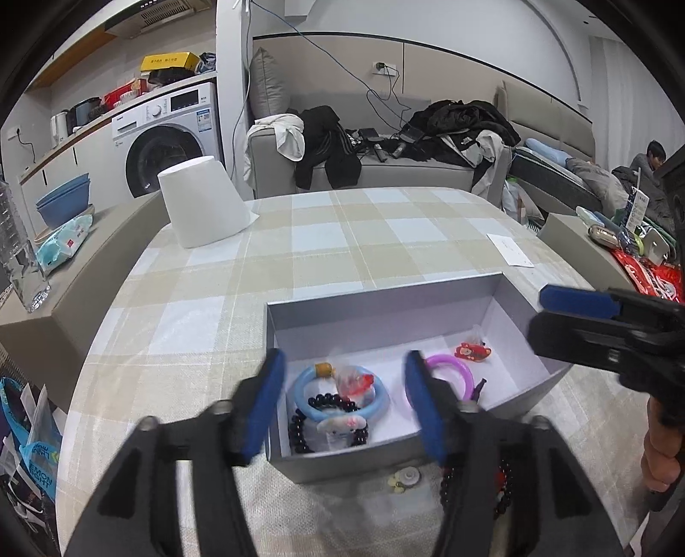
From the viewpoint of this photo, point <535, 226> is 137.1 cm away.
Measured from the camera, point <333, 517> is 11.0 cm away.
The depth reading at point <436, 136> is 117.3 cm.
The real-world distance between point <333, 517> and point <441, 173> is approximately 131.9 cm.
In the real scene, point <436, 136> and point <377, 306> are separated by 138.9 cm, point to point.
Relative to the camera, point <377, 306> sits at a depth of 17.7 cm.
